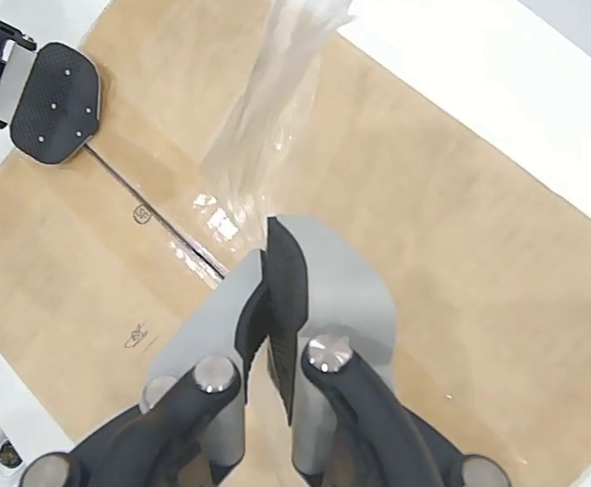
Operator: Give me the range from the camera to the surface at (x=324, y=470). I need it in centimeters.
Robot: about 8.2 cm
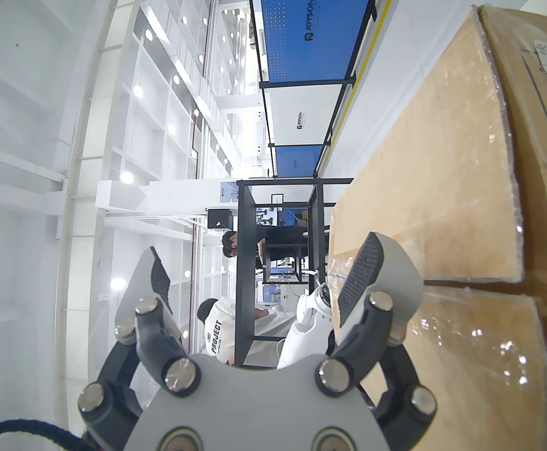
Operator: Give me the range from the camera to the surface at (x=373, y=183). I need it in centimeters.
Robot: about 20.2 cm
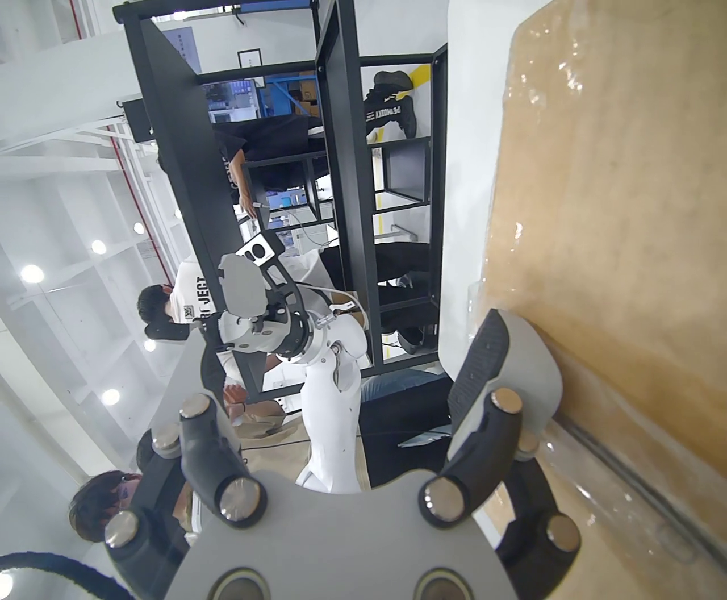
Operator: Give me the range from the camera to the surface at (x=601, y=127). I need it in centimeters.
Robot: about 6.5 cm
